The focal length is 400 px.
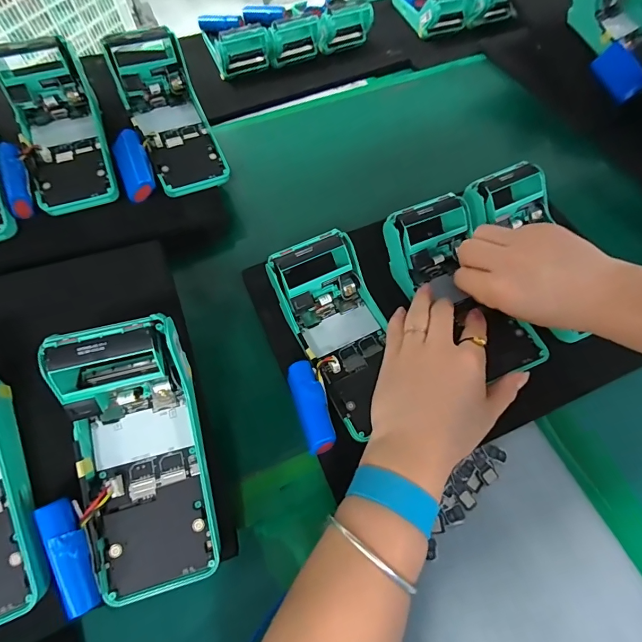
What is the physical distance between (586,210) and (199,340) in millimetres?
431

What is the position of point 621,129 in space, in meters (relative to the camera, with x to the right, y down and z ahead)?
(0.375, -0.239, 0.494)

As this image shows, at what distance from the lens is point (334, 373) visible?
1.087 feet

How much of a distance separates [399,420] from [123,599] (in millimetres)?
207

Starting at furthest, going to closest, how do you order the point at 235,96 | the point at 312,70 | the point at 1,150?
1. the point at 312,70
2. the point at 235,96
3. the point at 1,150

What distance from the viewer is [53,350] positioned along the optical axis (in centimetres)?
23.1

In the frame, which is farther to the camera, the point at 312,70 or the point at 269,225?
the point at 312,70

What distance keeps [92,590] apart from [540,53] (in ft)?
2.383

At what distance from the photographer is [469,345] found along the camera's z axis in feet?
0.963

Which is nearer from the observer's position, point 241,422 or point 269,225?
point 241,422

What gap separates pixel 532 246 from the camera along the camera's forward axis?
11.60 inches

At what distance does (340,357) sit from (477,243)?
147mm

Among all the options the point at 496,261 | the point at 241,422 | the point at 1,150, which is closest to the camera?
the point at 496,261

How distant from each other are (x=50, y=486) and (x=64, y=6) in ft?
6.259

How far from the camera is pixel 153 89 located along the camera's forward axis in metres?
0.428

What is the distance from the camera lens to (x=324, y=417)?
29.6 centimetres

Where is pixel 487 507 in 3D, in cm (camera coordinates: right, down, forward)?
(12.9, 14.4, 30.6)

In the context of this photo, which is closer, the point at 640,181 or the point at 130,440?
the point at 130,440

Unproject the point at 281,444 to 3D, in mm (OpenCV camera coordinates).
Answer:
(-35, 111, 353)

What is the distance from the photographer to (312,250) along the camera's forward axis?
33.0 centimetres

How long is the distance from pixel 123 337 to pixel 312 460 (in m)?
0.167

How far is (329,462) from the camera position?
31.5cm

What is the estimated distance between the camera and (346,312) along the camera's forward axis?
0.365m
